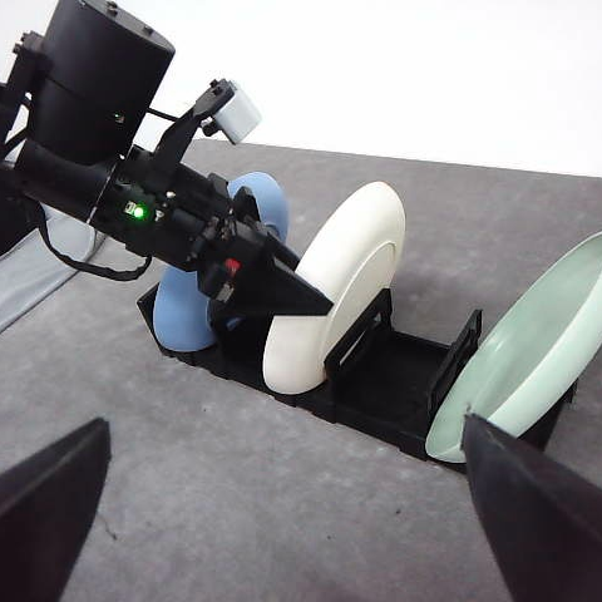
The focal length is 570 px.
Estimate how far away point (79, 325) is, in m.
0.727
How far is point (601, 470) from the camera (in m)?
0.426
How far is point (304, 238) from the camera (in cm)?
77.0
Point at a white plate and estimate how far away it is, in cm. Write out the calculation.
Position in the image: (353, 256)
Edge pixels: (267, 384), (397, 194)
Size in pixels = √((397 - 267)² + (384 - 194)²) = 230 px
Physical size ≈ 19.0 cm
Depth = focal length · physical size / size in pixels = 570 · 19.0 / 230 = 47.1 cm
